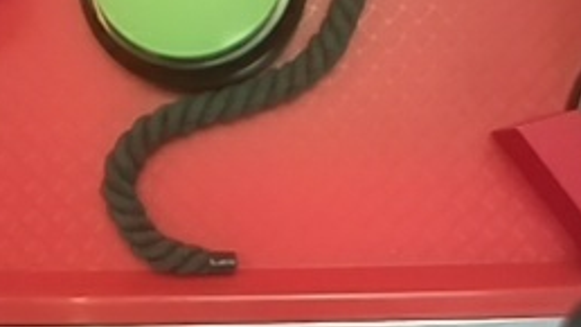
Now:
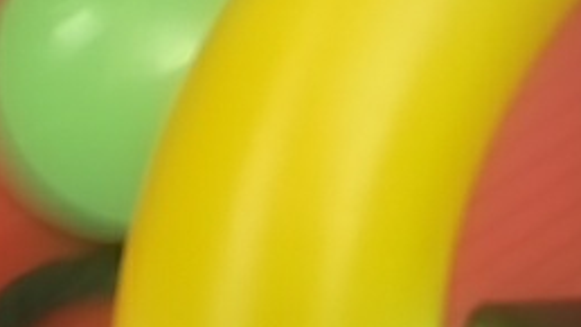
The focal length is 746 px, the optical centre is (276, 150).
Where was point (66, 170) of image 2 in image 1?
[152, 28]
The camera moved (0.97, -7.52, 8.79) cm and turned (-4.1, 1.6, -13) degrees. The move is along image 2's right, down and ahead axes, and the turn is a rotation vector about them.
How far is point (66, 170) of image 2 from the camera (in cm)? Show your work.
Match in image 1: (152, 28)
Lens distortion: small
With the camera's turn undone = (152, 28) rotated by (4.1, -1.6, 13) degrees = (166, -56)
Disparity in y = -56 − 170 = -226 px
Pixels from centre = -56 − 150 = -206 px
Depth = (focal length × move down − pixels from centre × move ahead) ÷ disparity = (746 × (-7.52) − (-206) × 8.79) ÷ (-226) = (-5609.92 − (-1810.74)) ÷ (-226) = -3799.18 ÷ (-226) = 16.8 cm
